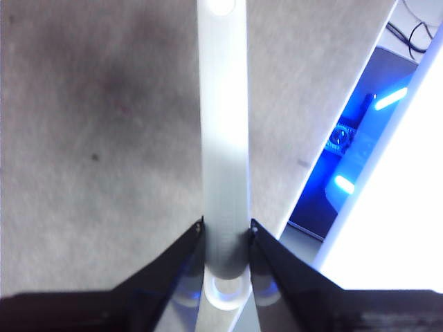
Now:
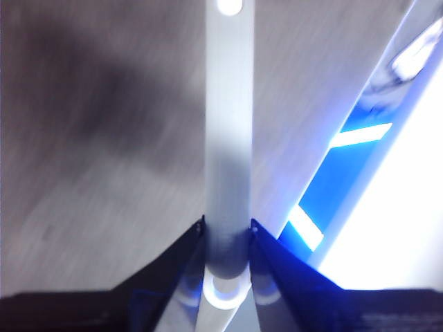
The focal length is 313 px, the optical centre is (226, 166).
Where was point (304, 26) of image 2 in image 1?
out of view
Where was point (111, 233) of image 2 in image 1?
[153, 153]
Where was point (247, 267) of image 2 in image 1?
moved
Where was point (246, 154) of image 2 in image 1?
moved
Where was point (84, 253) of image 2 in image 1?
[130, 174]
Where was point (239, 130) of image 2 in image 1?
moved
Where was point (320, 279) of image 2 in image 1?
on the gripper
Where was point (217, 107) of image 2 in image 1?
moved
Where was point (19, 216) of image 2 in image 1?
[69, 141]
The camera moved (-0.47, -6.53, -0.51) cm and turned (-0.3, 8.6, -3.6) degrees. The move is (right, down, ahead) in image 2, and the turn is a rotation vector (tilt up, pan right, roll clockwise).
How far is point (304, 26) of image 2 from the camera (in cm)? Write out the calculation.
In image 1: out of view, so can't triangulate
Estimated depth ≈ 23.2 cm
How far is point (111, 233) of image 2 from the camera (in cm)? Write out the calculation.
In image 1: (153, 153)
Lens distortion: small
Corrected for the turn = (153, 153) rotated by (0.3, -8.6, 3.6) degrees = (102, 144)
Shift in y = 144 - 233 = -89 px
Pixels from centre = 144 - 166 = -22 px
Depth = (focal length × move down - pixels from centre × move ahead) / shift = (313 × (-6.53) - (-22) × (-0.51)) / (-89) = (-2043.89 - 11.22) / (-89) = -2055.11 / (-89) = 23.1 cm
